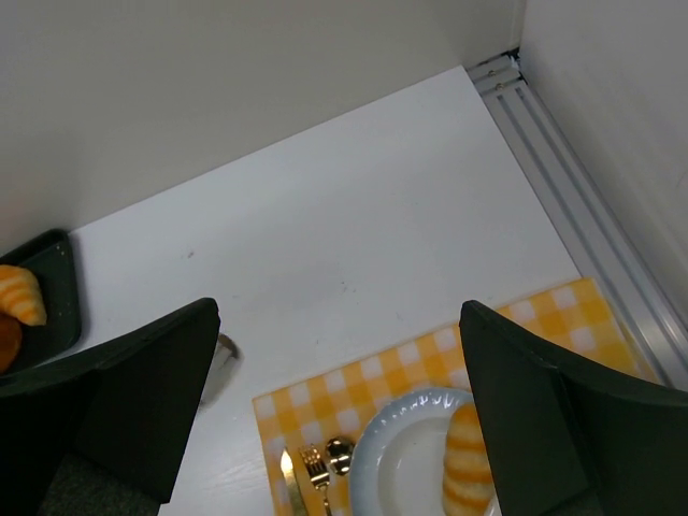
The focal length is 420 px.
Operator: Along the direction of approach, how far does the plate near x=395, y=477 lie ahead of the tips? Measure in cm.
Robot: Around 3.4 cm to go.
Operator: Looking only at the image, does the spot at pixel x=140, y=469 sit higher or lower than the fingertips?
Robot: The spot at pixel x=140, y=469 is lower in the image.
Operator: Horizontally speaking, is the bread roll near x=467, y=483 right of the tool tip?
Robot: yes
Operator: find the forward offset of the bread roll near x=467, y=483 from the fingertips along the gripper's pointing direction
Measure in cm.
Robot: 1.6 cm in the pointing direction.
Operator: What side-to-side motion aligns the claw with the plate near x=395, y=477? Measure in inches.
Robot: 2.1 in to the right or so.
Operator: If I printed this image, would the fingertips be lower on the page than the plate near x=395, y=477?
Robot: No.
